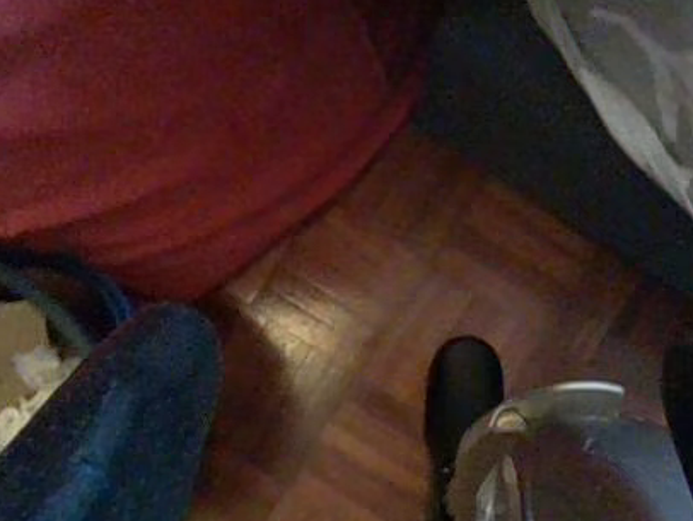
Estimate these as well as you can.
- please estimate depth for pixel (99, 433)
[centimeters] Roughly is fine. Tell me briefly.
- In camera coordinates, pixel (99, 433) has a depth of 7 centimeters.
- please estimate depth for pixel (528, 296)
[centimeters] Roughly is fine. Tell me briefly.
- In camera coordinates, pixel (528, 296) has a depth of 63 centimeters.
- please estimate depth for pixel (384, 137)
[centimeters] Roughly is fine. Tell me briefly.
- In camera coordinates, pixel (384, 137) has a depth of 61 centimeters.
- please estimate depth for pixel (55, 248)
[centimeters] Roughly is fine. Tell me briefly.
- In camera coordinates, pixel (55, 248) has a depth of 42 centimeters.
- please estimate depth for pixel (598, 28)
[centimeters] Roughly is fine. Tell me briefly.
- In camera coordinates, pixel (598, 28) has a depth of 36 centimeters.
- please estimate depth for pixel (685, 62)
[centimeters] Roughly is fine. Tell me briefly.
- In camera coordinates, pixel (685, 62) has a depth of 33 centimeters.
